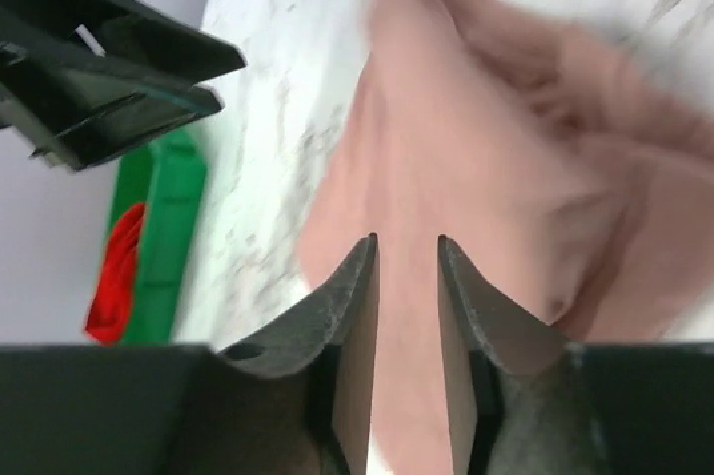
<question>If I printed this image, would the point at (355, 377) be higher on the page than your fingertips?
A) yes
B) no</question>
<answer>B</answer>
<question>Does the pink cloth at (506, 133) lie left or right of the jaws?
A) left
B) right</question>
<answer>B</answer>
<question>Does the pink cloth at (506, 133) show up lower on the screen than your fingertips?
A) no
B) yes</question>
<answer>A</answer>
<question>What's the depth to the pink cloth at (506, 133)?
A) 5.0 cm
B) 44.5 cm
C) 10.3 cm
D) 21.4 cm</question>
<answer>D</answer>
